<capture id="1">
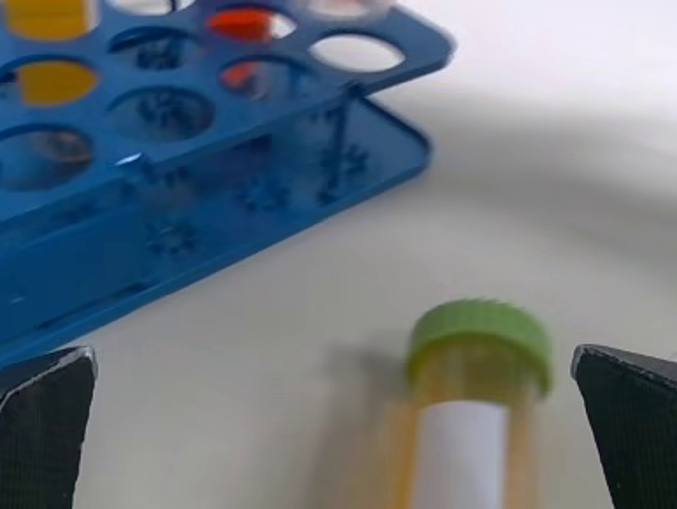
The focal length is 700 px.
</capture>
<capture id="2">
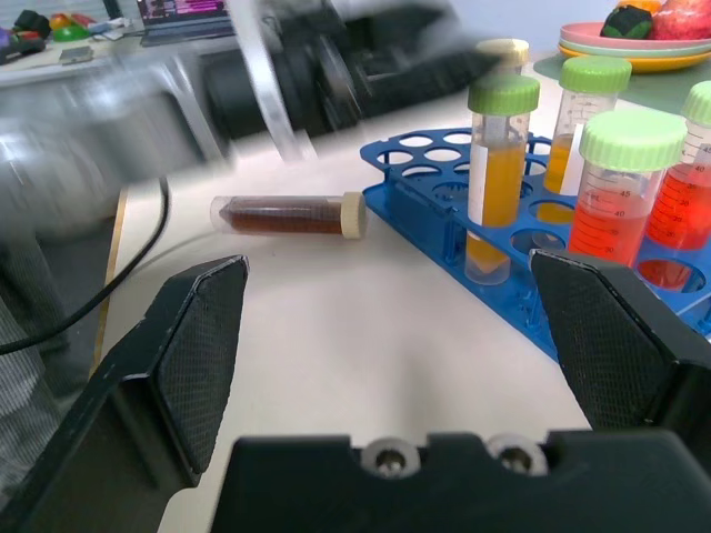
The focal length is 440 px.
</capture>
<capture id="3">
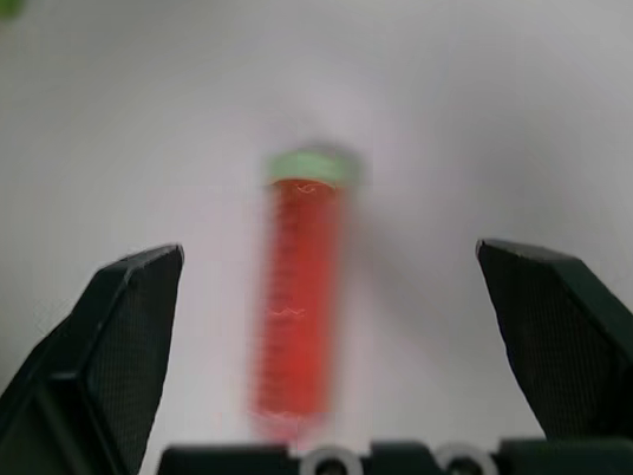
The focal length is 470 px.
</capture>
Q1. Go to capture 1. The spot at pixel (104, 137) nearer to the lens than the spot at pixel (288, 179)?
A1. Yes.

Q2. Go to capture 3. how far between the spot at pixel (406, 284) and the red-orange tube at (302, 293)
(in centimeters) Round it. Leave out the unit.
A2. 4

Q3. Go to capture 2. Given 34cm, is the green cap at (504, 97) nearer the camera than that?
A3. Yes.

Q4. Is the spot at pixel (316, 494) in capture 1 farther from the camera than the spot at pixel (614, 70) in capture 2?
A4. No.

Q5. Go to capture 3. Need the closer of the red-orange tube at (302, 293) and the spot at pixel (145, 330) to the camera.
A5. spot at pixel (145, 330)

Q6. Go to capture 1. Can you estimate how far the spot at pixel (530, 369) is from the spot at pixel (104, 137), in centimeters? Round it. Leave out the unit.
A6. 11

